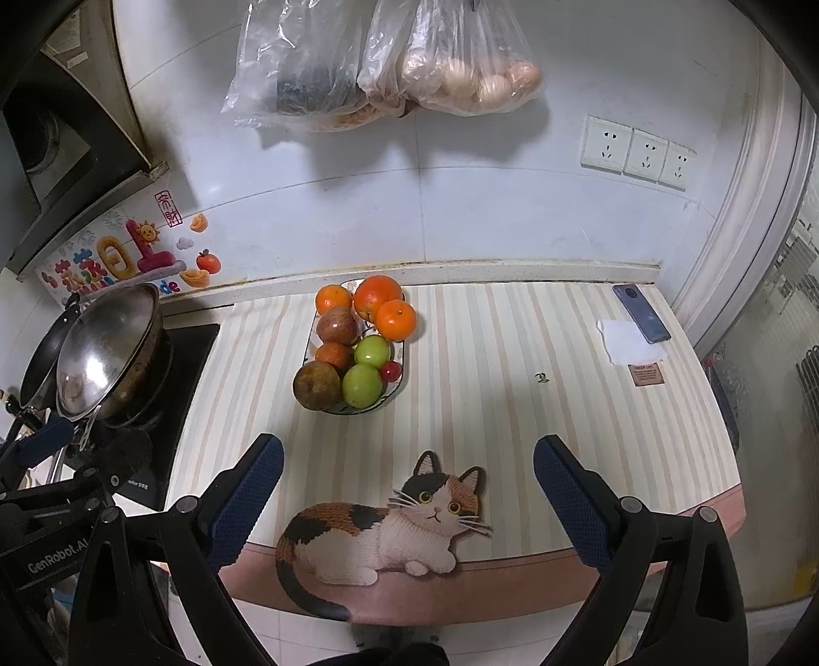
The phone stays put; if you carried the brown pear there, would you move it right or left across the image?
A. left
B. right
B
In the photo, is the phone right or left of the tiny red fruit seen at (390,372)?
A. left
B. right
B
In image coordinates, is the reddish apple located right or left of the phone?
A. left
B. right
A
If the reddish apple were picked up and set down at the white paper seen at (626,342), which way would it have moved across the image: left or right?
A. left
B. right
B
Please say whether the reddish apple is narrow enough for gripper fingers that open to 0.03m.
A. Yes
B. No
B
